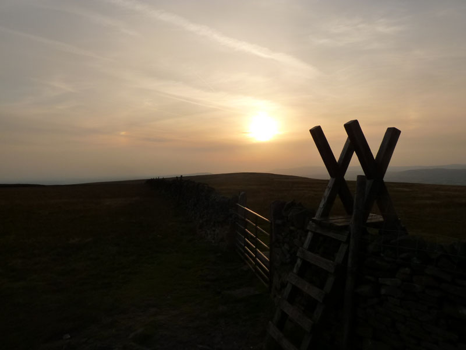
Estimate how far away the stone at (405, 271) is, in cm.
434.8
